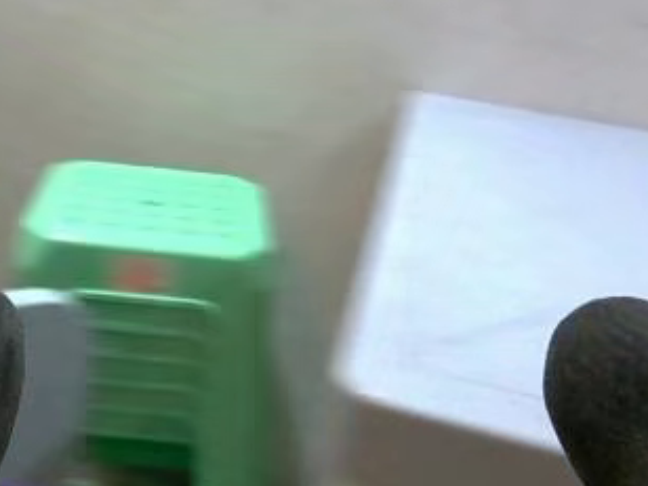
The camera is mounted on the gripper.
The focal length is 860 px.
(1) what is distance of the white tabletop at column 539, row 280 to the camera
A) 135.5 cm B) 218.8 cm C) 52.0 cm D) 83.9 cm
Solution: C)
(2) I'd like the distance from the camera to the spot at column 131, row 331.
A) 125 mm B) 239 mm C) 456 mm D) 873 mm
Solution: D)
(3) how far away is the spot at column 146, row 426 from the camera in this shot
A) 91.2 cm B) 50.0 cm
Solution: A)
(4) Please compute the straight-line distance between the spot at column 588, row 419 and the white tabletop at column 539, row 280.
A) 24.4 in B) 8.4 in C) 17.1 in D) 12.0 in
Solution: C)
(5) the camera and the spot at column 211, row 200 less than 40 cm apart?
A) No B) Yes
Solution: A)
